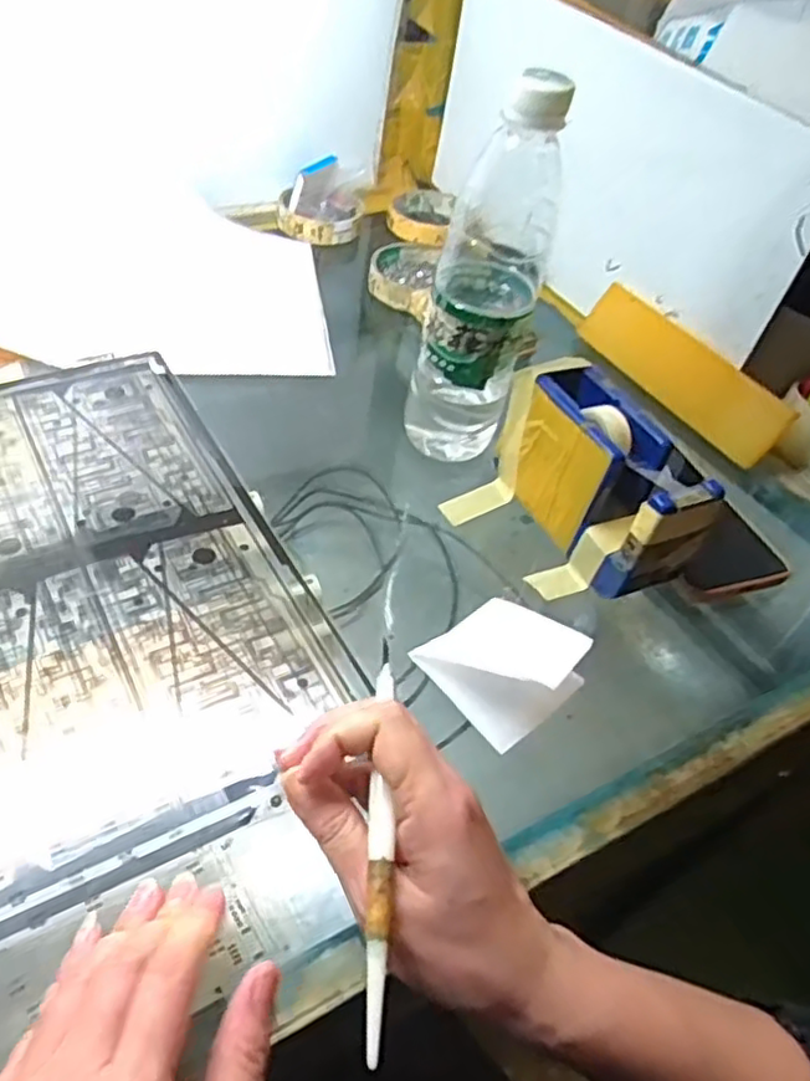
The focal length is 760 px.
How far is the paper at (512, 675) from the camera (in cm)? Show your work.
Edge pixels: (480, 734), (588, 636)
Real span: about 7.5 cm
Span in pixels = sqrt((588 - 480)^2 + (734 - 636)^2) = 146 px
Depth = focal length * real span / span in pixels = 760 * 7.5 / 146 = 39.0 cm
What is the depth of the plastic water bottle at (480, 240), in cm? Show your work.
Edge pixels: (547, 69), (437, 461)
Real span: about 24.3 cm
Span in pixels = sqrt((547 - 437)^2 + (461 - 69)^2) = 407 px
Depth = focal length * real span / span in pixels = 760 * 24.3 / 407 = 45.4 cm
